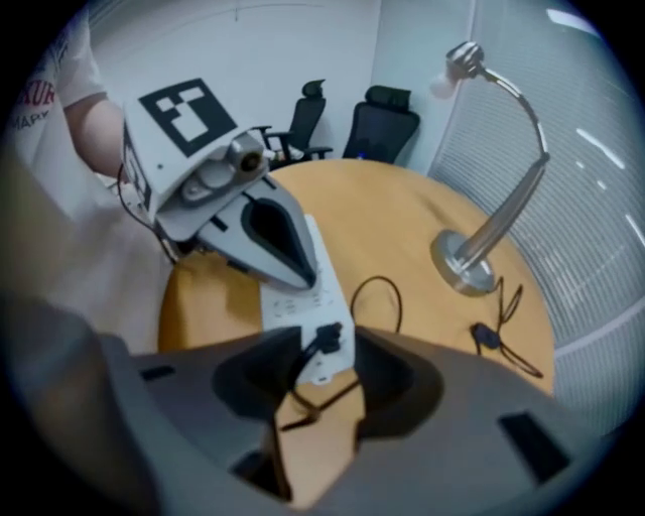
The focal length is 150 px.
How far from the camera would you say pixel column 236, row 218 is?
roughly 0.104 meters

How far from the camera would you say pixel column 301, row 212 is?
roughly 0.154 meters

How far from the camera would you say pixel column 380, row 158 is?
roughly 0.926 meters

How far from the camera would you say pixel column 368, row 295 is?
roughly 0.199 meters

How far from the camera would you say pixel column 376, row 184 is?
roughly 0.422 meters

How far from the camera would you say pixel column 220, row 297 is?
roughly 0.178 meters

